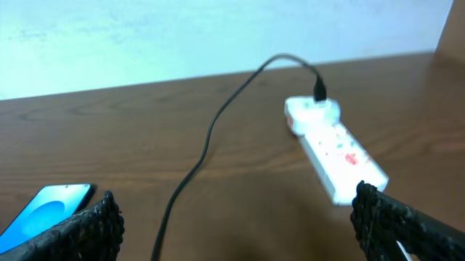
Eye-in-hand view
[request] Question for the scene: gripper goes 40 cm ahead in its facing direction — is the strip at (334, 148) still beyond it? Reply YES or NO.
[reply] NO
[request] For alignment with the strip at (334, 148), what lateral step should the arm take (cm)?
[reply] Measured left/right from the fingertips, the strip at (334, 148) sits 13.2 cm right.
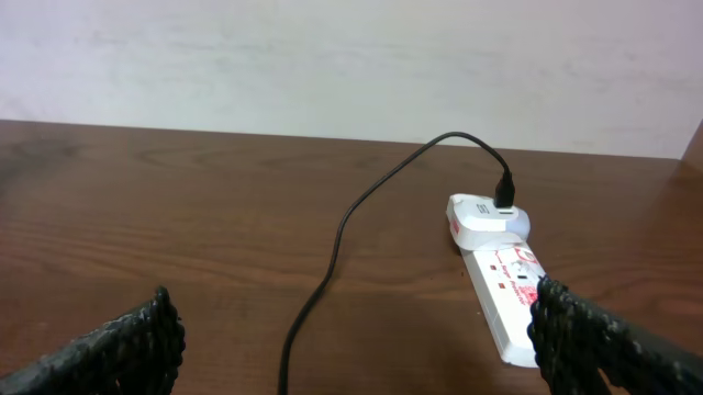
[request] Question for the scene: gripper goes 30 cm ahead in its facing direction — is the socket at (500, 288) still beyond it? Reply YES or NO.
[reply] NO
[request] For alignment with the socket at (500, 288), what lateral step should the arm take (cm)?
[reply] Measured left/right from the fingertips, the socket at (500, 288) sits 12.6 cm right.
